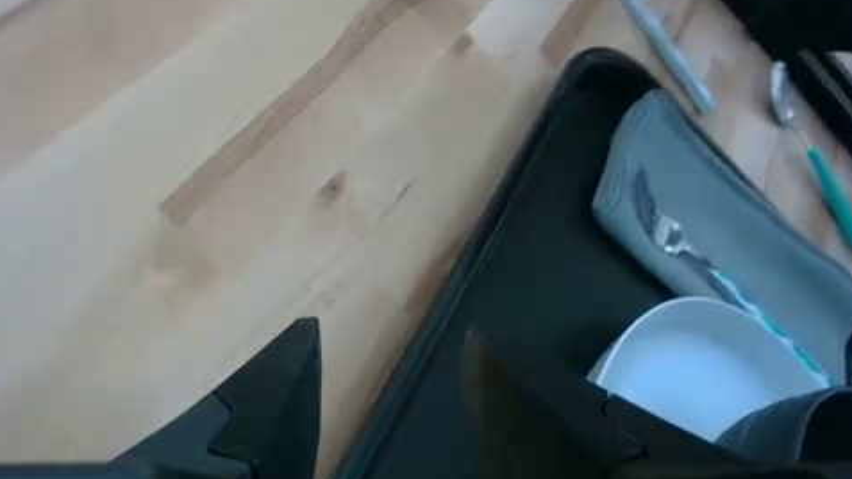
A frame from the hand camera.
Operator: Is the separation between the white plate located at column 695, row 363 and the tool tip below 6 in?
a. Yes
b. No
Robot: b. No
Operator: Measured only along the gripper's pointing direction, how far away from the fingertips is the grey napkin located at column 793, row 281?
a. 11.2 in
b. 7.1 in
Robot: a. 11.2 in
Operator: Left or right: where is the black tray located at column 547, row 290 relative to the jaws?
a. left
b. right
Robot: b. right
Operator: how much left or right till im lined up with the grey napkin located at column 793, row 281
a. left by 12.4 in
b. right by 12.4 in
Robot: b. right by 12.4 in
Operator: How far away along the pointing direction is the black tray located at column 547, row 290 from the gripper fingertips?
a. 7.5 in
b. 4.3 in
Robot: a. 7.5 in
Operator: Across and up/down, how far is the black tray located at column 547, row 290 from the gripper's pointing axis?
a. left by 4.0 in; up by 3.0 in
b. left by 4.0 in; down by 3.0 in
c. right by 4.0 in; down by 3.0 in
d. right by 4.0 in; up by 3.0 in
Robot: c. right by 4.0 in; down by 3.0 in
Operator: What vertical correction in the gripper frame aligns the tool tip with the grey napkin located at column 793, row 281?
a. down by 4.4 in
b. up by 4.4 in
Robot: a. down by 4.4 in
